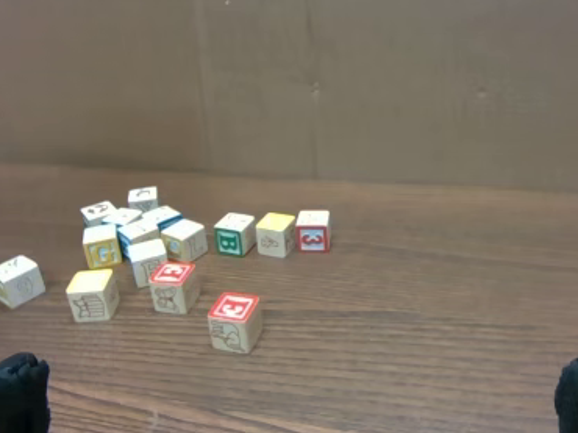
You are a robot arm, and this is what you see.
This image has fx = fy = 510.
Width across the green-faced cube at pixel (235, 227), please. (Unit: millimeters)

39 millimeters

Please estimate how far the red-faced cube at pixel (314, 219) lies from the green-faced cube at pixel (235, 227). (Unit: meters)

0.077 meters

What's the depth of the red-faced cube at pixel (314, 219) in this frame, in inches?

19.3 inches

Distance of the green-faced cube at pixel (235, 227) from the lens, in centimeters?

48.6 centimeters

